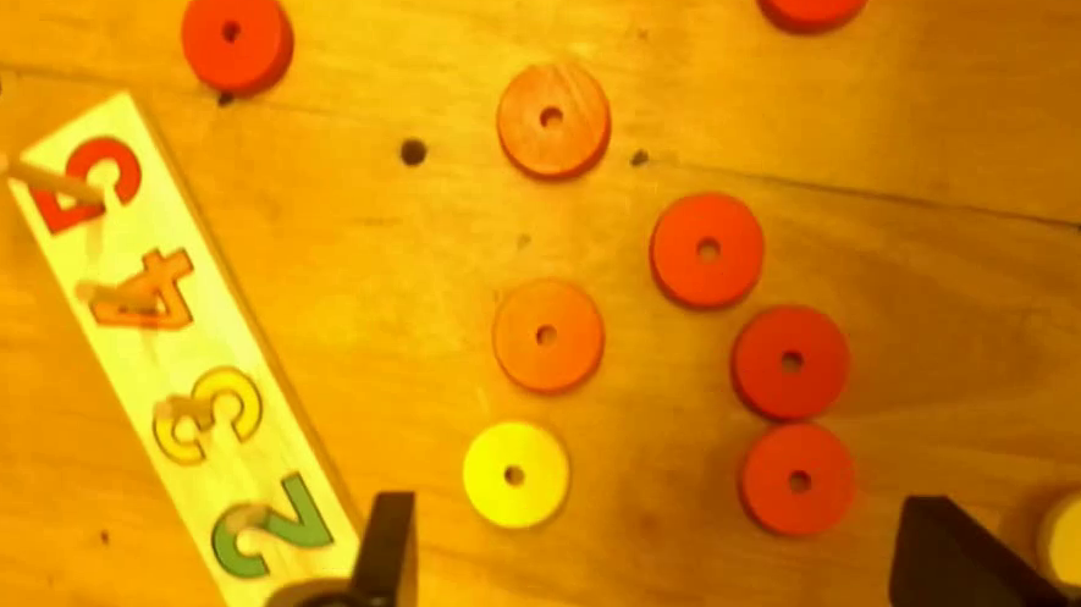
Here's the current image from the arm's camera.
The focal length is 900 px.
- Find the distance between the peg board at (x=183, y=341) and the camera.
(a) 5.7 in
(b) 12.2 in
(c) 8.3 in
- (b)
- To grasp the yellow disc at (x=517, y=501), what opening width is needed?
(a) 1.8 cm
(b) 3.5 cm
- (b)
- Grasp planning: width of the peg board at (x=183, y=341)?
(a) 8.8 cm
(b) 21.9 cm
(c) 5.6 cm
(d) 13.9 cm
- (c)
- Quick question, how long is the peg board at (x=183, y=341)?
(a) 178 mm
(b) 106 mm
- (a)
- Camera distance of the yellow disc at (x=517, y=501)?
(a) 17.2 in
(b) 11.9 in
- (b)
